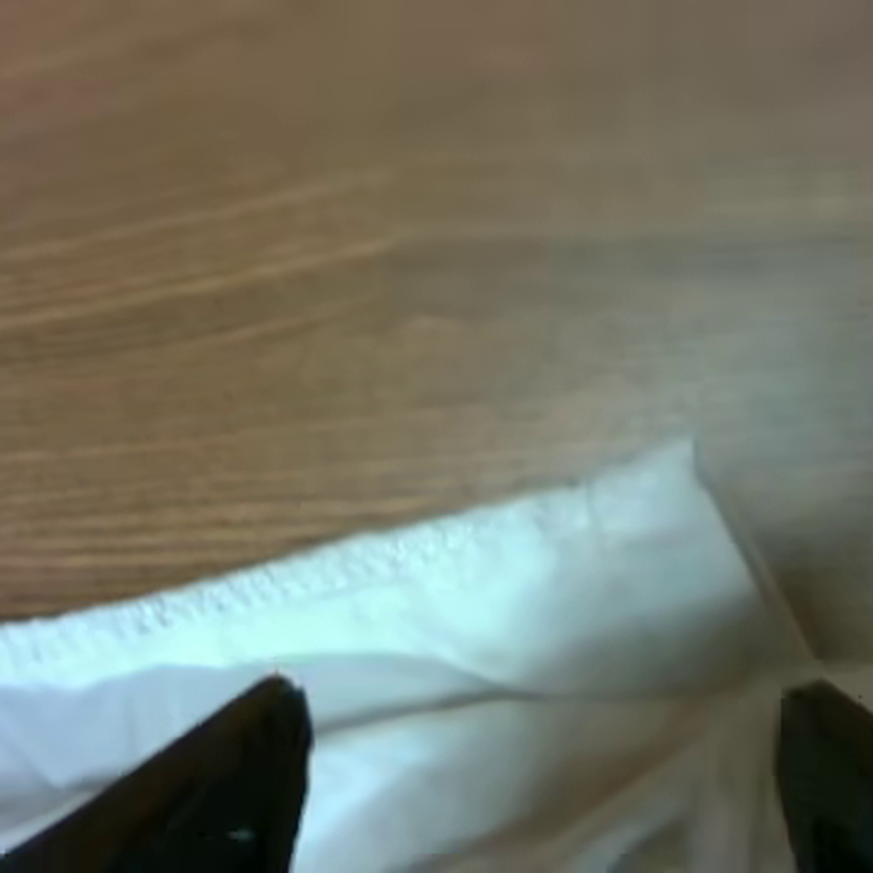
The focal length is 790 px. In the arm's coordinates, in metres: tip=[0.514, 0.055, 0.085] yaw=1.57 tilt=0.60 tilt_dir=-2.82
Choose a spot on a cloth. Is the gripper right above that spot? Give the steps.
Cloth: pixel (539, 646)
Where the gripper would land: (621, 637)
Offset right in the picture ≈ -0.019 m
Offset up in the picture ≈ -0.003 m
Picture right, in the arm's axes = (cos(yaw), sin(yaw)) = (cos(1.57), sin(1.57)) = (0.001, 1.000)
Picture up, in the arm's axes = (-sin(yaw), cos(yaw)) = (-1.000, 0.001)
Move = offset right × picture right + offset up × picture up = -0.019 × (0.001, 1.000) + (-0.003) × (-1.000, 0.001) = (0.003, -0.019) m
Target = tip + move = (0.514, 0.055) + (0.003, -0.019) = (0.517, 0.036) m
Length of the move = √(0.003² + (-0.019)²) = 0.019 m
Lined up (within 0.02 m)? 0.019 < 0.02, so yes
